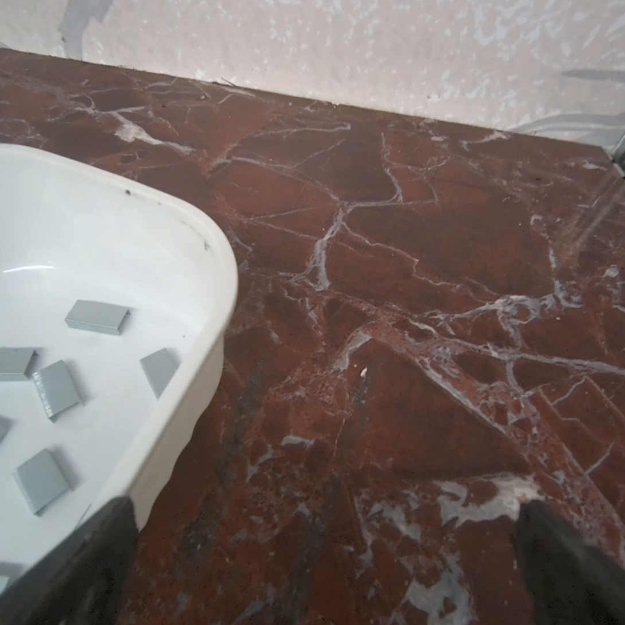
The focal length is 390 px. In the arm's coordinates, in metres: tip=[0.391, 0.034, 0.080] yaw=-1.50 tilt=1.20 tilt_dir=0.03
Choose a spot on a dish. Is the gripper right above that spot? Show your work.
Dish: at (223, 301)
Going straight down, the gripper lands at: (296, 569)
Gap right in the image ≈ -0.033 m
Gap up in the image ≈ 0.064 m
Image right, in the arm's axes = (cos(yaw), sin(yaw)) = (cos(-1.50), sin(-1.50)) = (0.071, -0.997)
Image up, in the arm's axes = (-sin(yaw), cos(yaw)) = (0.997, 0.071)
Move = gap right × image right + gap up × image up = -0.033 × (0.071, -0.997) + 0.064 × (0.997, 0.071) = (0.061, 0.037) m
Goal = tip + move = (0.391, 0.034) + (0.061, 0.037) = (0.452, 0.071) m
Length of the move = √(0.061² + 0.037²) = 0.071 m
Lined up (within 0.02 m)? 0.071 ≥ 0.02, so no
